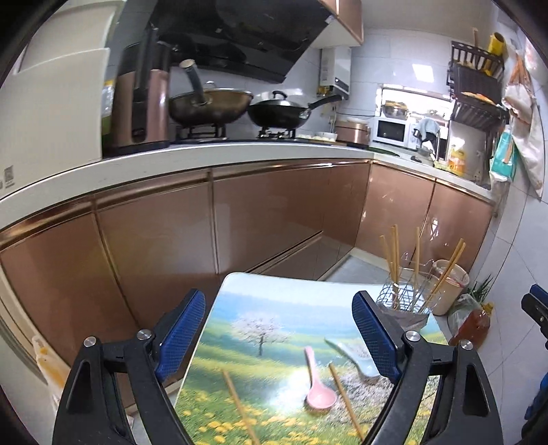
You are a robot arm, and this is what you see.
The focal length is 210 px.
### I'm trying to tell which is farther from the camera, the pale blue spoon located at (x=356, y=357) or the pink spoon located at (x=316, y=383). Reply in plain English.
My answer is the pale blue spoon.

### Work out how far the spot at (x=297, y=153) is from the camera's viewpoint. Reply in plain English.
Depth: 24.5in.

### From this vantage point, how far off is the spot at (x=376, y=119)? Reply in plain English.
60.5in, roughly.

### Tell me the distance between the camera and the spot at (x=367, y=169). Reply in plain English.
48.1in or so.

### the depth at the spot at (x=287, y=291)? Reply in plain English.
Depth: 21.1in.

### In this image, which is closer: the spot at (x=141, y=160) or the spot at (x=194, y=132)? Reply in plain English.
The closer one is the spot at (x=141, y=160).

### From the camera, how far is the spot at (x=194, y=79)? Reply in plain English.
Close to 14.7in.

